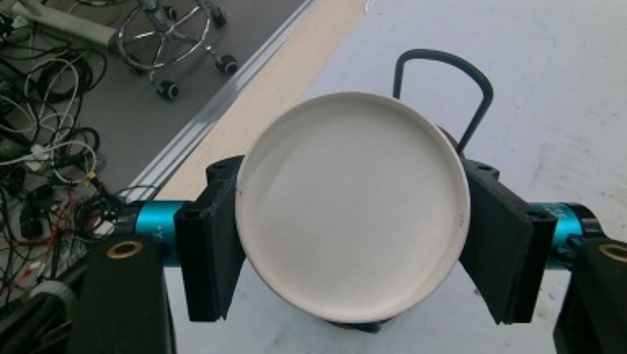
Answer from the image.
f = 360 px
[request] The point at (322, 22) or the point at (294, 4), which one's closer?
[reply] The point at (322, 22).
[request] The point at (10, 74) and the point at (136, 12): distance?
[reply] 47.2 cm.
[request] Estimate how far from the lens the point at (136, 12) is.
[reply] 125.4 cm.
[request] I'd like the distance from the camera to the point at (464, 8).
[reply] 40.4 cm.
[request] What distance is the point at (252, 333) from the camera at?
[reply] 30.7 cm.
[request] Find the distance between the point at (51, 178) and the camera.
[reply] 115.6 cm.
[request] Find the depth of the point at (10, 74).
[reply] 121.5 cm.
